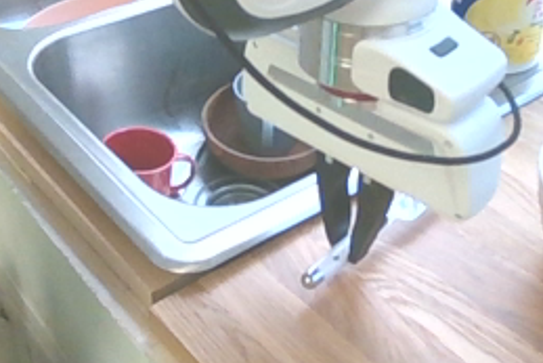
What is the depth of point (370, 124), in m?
0.541
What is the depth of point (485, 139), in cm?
49.3
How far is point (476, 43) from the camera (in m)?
0.492
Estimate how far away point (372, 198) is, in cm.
58.3
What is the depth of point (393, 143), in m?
0.532
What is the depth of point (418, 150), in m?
0.517
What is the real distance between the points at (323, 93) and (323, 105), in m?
0.009
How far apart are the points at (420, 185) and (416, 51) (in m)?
0.096
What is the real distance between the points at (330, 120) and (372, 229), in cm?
10.0
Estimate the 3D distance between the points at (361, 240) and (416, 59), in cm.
18.4
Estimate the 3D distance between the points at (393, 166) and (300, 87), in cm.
8.7
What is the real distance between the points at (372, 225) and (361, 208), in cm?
2.2
